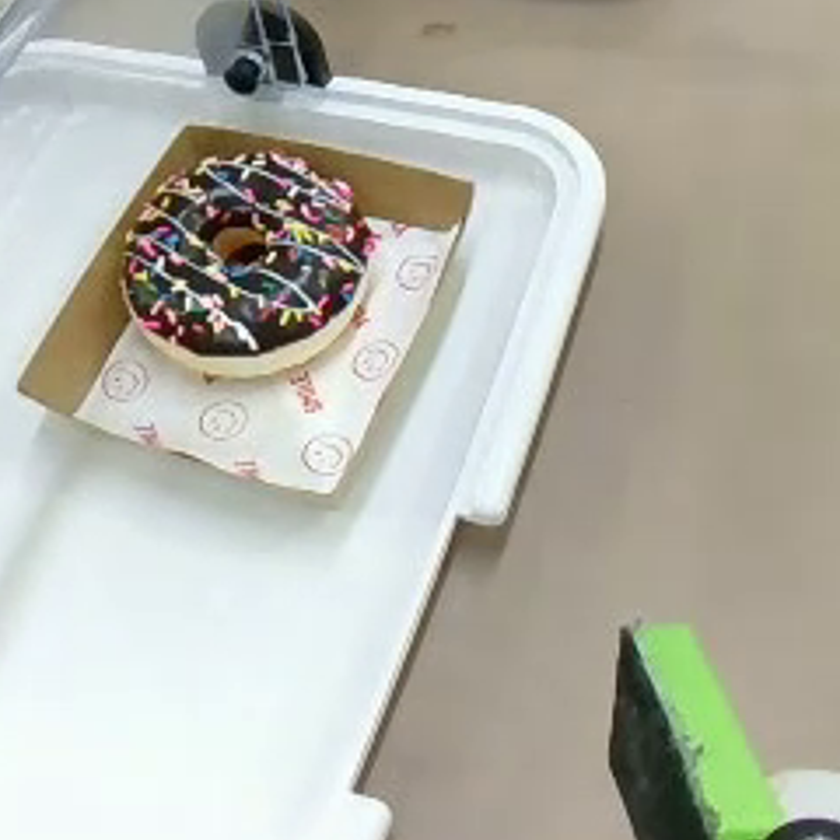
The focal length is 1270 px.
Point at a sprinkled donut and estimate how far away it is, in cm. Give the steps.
Location: (246, 257)
Opposite edges: (144, 214), (351, 317)
Apparent size = √((351 - 144)² + (317 - 214)²) = 231 px
True size ≈ 9.1 cm
Distance from the camera = focal length · true size / apparent size = 1270 · 9.1 / 231 = 50.0 cm
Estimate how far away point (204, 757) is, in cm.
39.4
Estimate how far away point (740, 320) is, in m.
0.459
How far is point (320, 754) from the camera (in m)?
0.383
